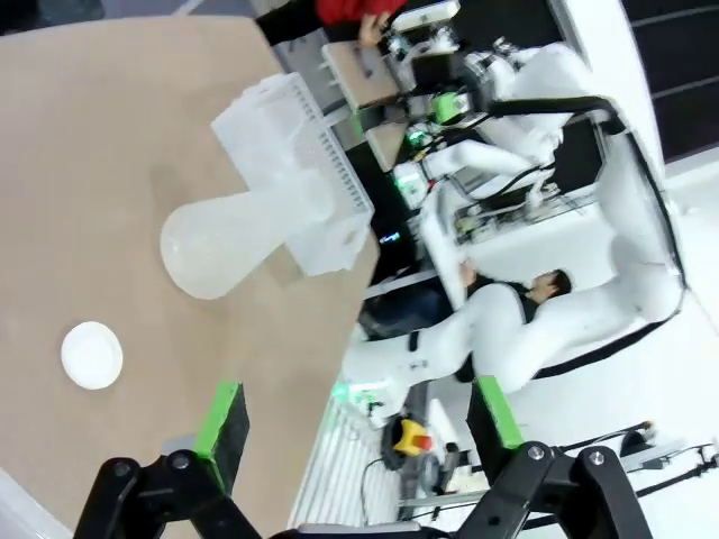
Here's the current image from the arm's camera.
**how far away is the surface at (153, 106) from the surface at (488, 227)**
4861 mm.

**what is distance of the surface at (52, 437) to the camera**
217 mm.

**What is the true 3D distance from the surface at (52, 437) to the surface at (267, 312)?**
315 mm.

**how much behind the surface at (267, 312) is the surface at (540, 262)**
3661 mm.

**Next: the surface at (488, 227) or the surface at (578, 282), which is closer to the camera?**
The surface at (578, 282).

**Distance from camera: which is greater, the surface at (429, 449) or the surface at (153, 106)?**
The surface at (429, 449).

